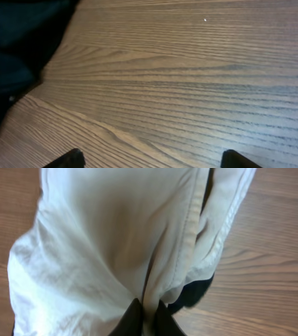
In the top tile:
Query: What's the distance to the point at (39, 143) from the camera position, in meters? Tell me briefly.
Result: Depth: 0.317m.
Query: Which has the lower depth value, the black garment at (9, 39) or the point at (283, 151)? Tell me briefly.
Result: The point at (283, 151), I think.
Query: Measure how far the point at (282, 9) and the black garment at (9, 39) are from each other. [meters] Tell me briefly.
Result: approx 0.435m
Query: How far off is the point at (201, 76) from whoever took this picture, in meters? Tell me briefly.
Result: Depth: 0.237m.
Query: depth check: the point at (60, 115) beyond the point at (241, 40)? Reply YES or NO.
Result: YES
Query: Please identify which of the point at (282, 9) and the point at (29, 148) is nearest the camera. Tell me briefly.
Result: The point at (282, 9) is closer.
Query: How much distance lies between the point at (39, 143) and the point at (241, 40), point to point, in meters? Tell me briefly.
Result: approx 0.351m
